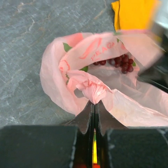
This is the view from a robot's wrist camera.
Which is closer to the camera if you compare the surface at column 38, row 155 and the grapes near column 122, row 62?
The surface at column 38, row 155, it seems.
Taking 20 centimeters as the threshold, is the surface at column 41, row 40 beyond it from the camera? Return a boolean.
true
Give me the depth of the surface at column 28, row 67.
Around 39.7 centimeters.
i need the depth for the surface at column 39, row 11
The surface at column 39, row 11 sits about 43.8 centimeters away.
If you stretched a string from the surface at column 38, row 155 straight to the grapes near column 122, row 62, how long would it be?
Roughly 43.5 centimeters in a straight line.
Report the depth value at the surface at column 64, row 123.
The depth is 39.1 centimeters.
